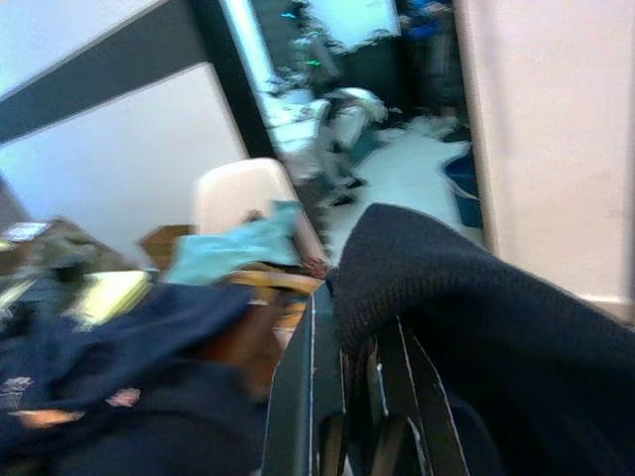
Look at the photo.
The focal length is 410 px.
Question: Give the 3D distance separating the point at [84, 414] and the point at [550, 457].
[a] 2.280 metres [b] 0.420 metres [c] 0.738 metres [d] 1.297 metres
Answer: [b] 0.420 metres

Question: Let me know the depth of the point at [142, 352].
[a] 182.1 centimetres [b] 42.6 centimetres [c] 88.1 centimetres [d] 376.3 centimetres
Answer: [b] 42.6 centimetres

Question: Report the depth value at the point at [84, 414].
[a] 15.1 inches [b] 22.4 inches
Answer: [a] 15.1 inches

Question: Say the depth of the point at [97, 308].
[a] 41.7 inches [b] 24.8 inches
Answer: [b] 24.8 inches

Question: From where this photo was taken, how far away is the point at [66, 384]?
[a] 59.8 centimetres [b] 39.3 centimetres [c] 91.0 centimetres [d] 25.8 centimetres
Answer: [b] 39.3 centimetres

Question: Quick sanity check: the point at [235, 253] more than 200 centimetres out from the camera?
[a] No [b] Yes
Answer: [a] No

